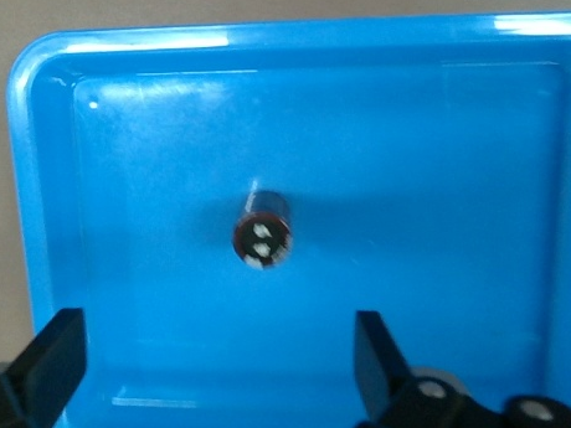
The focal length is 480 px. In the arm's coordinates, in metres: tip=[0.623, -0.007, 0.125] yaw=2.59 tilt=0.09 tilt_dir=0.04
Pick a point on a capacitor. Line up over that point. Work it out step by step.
Capacitor: pixel (262, 235)
Going straight down, the gripper lands at: (241, 256)
Gap right in the image ≈ 0.012 m
Gap up in the image ≈ 0.012 m
Image right, in the arm's axes = (cos(yaw), sin(yaw)) = (cos(2.59), sin(2.59)) = (-0.852, 0.524)
Image up, in the arm's axes = (-sin(yaw), cos(yaw)) = (-0.524, -0.852)
Move = gap right × image right + gap up × image up = 0.012 × (-0.852, 0.524) + 0.012 × (-0.524, -0.852) = (-0.017, -0.004) m
Target = tip + move = (0.623, -0.007) + (-0.017, -0.004) = (0.606, -0.011) m
Distance to move = √((-0.017)² + (-0.004)²) = 0.017 m
Lined up already (within 0.02 m)? 0.017 < 0.02, so yes
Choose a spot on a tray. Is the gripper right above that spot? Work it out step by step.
Tray: pixel (29, 165)
Going straight down, the gripper lands at: (241, 256)
Gap right in the image ≈ -0.118 m
Gap up in the image ≈ 0.046 m
Image right, in the arm's axes = (cos(yaw), sin(yaw)) = (cos(2.59), sin(2.59)) = (-0.852, 0.524)
Image up, in the arm's axes = (-sin(yaw), cos(yaw)) = (-0.524, -0.852)
Move = gap right × image right + gap up × image up = -0.118 × (-0.852, 0.524) + 0.046 × (-0.524, -0.852) = (0.076, -0.101) m
Target = tip + move = (0.623, -0.007) + (0.076, -0.101) = (0.699, -0.108) m
Distance to move = √(0.076² + (-0.101)²) = 0.126 m
Lined up (within 0.02 m)? 0.126 ≥ 0.02, so no
